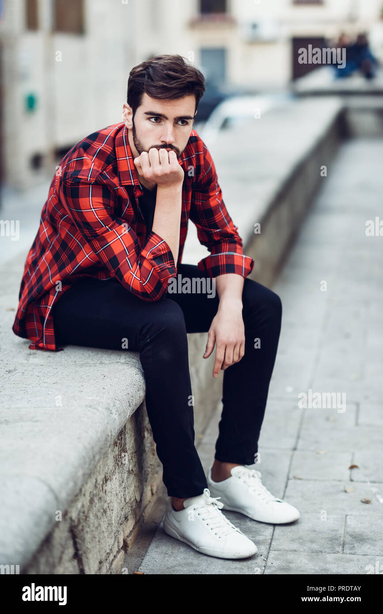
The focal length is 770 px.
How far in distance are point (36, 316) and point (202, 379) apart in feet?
3.46

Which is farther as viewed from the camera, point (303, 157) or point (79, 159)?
point (303, 157)

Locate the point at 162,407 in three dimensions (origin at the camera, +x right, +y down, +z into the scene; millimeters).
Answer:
(-87, 303, 2324)

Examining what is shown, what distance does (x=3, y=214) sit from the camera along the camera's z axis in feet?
34.8

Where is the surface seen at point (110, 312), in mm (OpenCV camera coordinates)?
(-256, 16, 2418)

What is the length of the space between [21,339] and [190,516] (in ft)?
2.84

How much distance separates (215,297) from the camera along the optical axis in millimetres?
2721

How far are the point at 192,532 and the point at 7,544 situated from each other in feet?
3.42

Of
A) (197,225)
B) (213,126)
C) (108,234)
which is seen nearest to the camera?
(108,234)

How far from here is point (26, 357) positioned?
255 cm

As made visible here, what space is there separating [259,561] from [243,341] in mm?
703

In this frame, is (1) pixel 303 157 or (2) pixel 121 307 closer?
(2) pixel 121 307

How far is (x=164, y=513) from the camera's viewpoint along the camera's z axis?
275 cm

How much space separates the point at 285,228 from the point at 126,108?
3769mm

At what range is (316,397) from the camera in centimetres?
371

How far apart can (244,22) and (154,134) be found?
3385 cm

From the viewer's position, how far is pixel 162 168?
7.63 feet

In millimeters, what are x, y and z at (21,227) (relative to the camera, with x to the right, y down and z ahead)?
(-2159, -1007, 9758)

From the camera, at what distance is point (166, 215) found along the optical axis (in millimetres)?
2404

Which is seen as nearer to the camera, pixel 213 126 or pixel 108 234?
pixel 108 234

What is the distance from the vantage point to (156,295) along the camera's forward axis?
2.35 meters

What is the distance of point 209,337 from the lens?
8.60 feet

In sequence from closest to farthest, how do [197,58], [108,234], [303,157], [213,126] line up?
[108,234], [303,157], [213,126], [197,58]
